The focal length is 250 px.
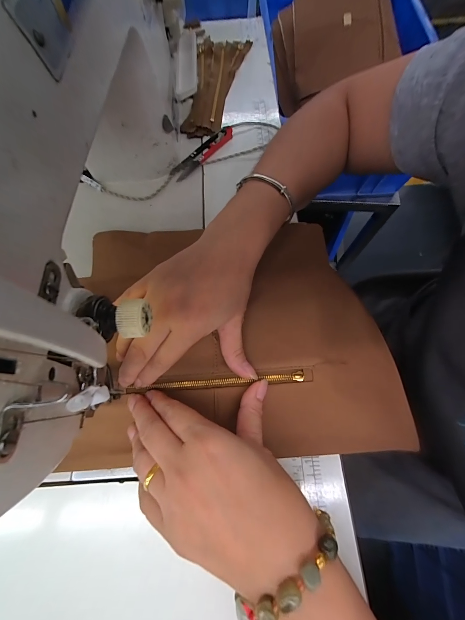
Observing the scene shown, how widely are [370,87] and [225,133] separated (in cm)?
16.9

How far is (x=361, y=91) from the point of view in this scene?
249 millimetres

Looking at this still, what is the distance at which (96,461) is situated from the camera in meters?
0.21

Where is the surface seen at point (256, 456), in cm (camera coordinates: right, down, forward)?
(1.6, 9.7, 16.3)

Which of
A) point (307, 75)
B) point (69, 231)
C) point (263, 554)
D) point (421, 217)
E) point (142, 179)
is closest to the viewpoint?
point (263, 554)

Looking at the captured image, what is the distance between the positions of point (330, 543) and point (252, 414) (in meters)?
0.09

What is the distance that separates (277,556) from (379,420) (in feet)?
0.45

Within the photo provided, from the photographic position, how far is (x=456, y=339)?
209 mm

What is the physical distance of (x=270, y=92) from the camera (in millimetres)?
386

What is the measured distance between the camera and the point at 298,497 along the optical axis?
6.11 inches

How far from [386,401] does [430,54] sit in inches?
11.71

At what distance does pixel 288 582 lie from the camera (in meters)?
0.13

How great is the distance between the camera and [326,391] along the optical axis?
0.734ft

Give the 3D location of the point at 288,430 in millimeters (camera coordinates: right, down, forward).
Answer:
(50, 107, 219)

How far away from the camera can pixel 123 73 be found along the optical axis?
21.3cm

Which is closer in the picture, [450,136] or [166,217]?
[450,136]

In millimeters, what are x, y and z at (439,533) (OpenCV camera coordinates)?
(252, 272, 299)

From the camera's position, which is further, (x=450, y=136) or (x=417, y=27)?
(x=417, y=27)

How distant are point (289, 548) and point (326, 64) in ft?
2.74

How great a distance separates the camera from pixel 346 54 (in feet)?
1.87

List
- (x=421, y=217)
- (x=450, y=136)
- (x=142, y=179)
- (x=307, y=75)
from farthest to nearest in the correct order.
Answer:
(x=421, y=217), (x=307, y=75), (x=142, y=179), (x=450, y=136)

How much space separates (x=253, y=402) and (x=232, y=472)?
6.7 cm

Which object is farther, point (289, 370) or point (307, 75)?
point (307, 75)
